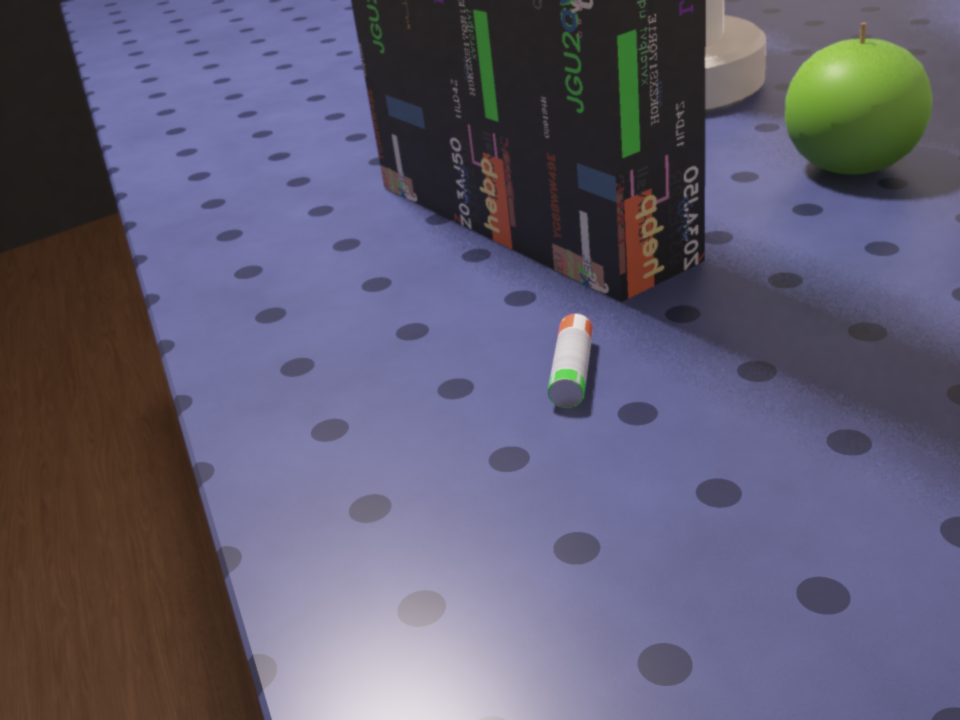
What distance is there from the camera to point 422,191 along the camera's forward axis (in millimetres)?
576

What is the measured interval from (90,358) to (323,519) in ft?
7.27

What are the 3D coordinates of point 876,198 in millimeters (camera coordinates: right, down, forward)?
(206, -84, 525)

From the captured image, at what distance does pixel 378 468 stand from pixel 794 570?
0.15 m

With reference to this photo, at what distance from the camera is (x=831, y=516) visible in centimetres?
33.1

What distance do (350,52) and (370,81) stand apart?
33.9 centimetres

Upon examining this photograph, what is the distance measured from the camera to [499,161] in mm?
499

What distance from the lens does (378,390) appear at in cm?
42.6

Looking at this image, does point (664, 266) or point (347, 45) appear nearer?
point (664, 266)

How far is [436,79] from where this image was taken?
51.6 cm

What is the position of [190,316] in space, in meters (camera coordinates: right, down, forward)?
(-0.144, -0.022, 0.502)

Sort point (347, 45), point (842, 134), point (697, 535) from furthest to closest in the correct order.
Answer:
point (347, 45), point (842, 134), point (697, 535)

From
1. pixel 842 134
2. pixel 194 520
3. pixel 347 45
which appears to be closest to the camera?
pixel 842 134

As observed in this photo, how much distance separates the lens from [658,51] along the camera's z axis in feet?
1.37

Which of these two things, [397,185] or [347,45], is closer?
[397,185]

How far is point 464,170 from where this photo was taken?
53.0 cm

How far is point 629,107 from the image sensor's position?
1.379 feet

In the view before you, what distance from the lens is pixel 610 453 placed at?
0.37 meters

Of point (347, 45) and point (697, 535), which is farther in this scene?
point (347, 45)

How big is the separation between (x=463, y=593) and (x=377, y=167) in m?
0.39

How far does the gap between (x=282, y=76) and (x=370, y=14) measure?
329 millimetres

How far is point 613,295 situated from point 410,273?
0.11 metres

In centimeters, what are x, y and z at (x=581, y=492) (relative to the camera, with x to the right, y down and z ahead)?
(3.6, 4.7, 35.6)
